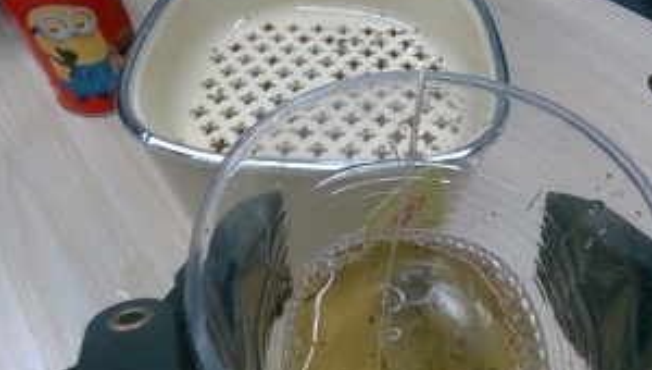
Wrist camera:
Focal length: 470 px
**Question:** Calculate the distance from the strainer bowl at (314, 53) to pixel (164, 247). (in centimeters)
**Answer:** Roughly 14.1cm.

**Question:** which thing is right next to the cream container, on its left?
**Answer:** the red item with the cartoon character

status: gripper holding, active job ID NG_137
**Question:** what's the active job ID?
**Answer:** NG_137

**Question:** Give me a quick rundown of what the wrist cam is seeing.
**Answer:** A clear, round container with some yellowish-brown liquid and bubbles is in the foreground, with dark gripper parts on either side of it. Behind it is a cream container with a dark rim and a perforated surface, and a red item with a cartoon character stands at the upper left. Everything is on a light wood-look surface.

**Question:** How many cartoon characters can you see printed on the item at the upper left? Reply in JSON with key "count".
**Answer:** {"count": 1}

